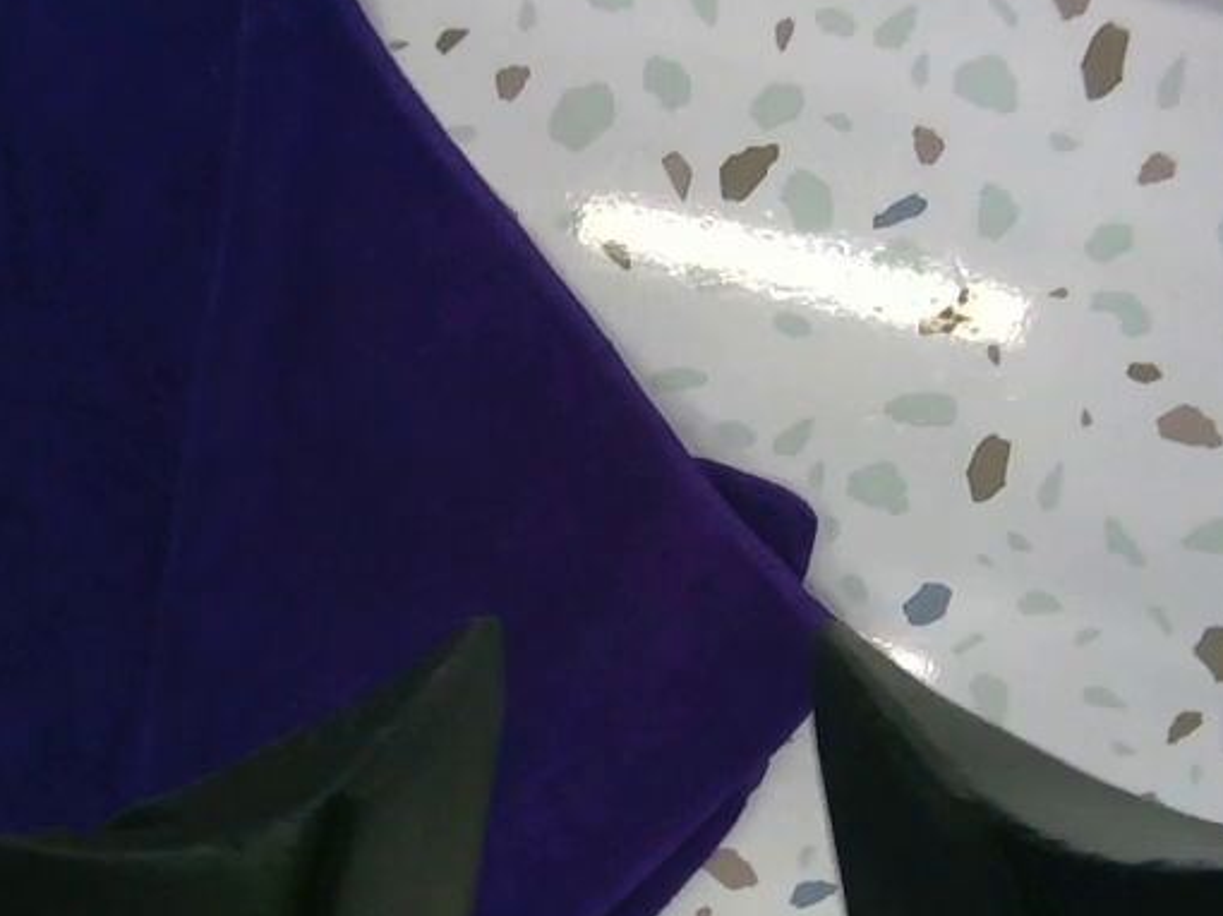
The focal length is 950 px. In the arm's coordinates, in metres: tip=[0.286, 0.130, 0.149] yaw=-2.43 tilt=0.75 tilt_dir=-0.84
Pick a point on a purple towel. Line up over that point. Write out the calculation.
Purple towel: pixel (245, 406)
Spot straight below the gripper: (667, 530)
Gap right in the picture ≈ -0.126 m
Gap up in the picture ≈ 0.037 m
Picture right, in the arm's axes = (cos(yaw), sin(yaw)) = (cos(-2.43), sin(-2.43)) = (-0.757, -0.653)
Picture up, in the arm's axes = (-sin(yaw), cos(yaw)) = (0.653, -0.757)
Move = gap right · picture right + gap up · picture up = -0.126 · (-0.757, -0.653) + 0.037 · (0.653, -0.757) = (0.120, 0.054) m
Target = tip + move = (0.286, 0.130) + (0.120, 0.054) = (0.406, 0.184) m
Length of the move = √(0.120² + 0.054²) = 0.132 m
Lined up before the move (within 0.02 m)? 0.132 ≥ 0.02, so no
